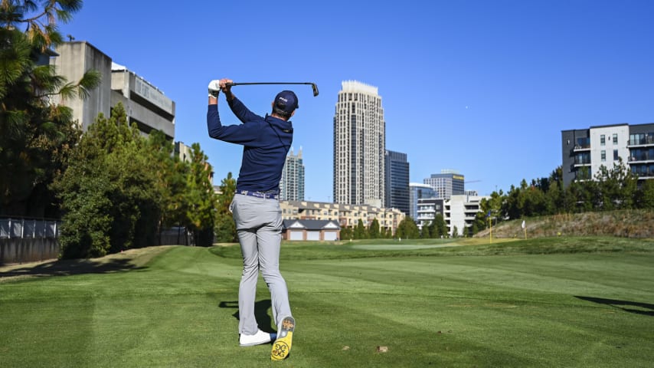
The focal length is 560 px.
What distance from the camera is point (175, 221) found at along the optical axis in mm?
54406

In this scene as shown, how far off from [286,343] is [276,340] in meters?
0.10

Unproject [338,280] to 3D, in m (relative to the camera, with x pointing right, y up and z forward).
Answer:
(0.26, -2.24, 13.12)

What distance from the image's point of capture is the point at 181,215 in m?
53.1

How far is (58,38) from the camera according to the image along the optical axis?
15820 mm

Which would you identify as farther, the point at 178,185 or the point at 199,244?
the point at 199,244

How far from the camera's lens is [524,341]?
17.4ft

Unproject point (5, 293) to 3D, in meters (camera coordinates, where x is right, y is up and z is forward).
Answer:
(-5.18, -1.76, 9.07)

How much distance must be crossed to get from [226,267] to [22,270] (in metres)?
7.55

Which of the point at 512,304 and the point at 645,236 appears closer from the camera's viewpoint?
the point at 512,304

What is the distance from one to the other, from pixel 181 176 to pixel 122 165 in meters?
15.8

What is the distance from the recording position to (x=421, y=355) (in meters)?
4.65

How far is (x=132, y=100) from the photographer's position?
76250 millimetres

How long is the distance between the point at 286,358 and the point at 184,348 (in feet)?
3.10

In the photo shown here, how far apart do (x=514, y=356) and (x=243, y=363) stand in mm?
2208

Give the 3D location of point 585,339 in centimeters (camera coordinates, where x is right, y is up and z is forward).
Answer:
(250, -150, 545)

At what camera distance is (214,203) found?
66.2 metres

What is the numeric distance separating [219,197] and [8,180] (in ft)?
171

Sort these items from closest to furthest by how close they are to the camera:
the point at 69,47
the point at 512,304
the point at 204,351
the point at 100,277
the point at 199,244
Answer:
1. the point at 204,351
2. the point at 512,304
3. the point at 100,277
4. the point at 69,47
5. the point at 199,244

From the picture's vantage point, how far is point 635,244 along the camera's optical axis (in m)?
31.1

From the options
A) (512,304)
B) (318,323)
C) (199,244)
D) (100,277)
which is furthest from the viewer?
(199,244)

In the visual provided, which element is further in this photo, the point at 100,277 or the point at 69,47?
the point at 69,47

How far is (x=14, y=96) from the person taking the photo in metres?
14.9
